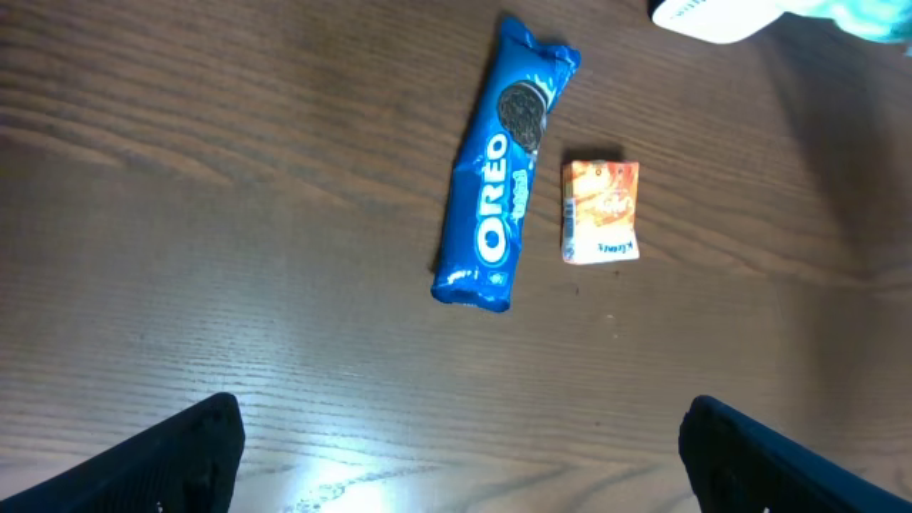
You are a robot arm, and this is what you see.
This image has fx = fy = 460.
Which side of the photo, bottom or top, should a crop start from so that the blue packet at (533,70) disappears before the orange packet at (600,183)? top
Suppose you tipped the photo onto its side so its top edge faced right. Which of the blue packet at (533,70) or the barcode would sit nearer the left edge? the barcode
